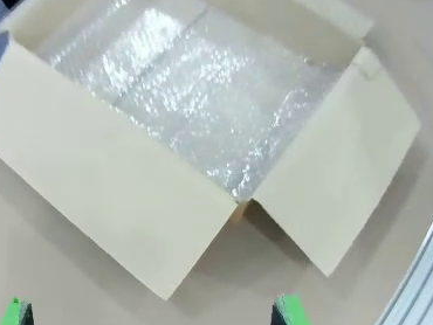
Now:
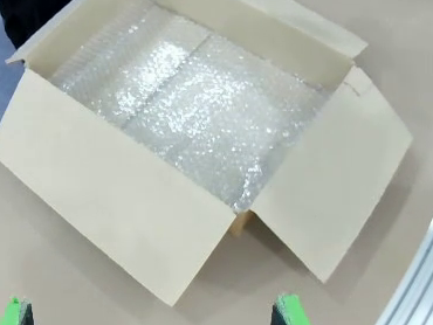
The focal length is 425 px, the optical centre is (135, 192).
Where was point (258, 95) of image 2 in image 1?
[258, 73]
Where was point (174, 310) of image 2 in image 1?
[170, 303]
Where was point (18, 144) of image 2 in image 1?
[1, 123]
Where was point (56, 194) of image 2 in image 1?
[42, 177]
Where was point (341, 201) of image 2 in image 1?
[347, 190]
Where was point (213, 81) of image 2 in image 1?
[211, 57]
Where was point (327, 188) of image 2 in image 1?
[333, 176]
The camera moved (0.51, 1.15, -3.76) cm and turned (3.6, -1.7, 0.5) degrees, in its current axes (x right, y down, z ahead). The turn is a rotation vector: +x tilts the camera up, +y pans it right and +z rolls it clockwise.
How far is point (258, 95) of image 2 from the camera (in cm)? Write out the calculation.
Same point in image 1: (258, 73)
Lens distortion: too large to triangulate
Estimated depth ≈ 57.8 cm
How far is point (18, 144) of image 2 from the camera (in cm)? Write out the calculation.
Same point in image 1: (1, 123)
Lens distortion: too large to triangulate
Estimated depth ≈ 54.6 cm
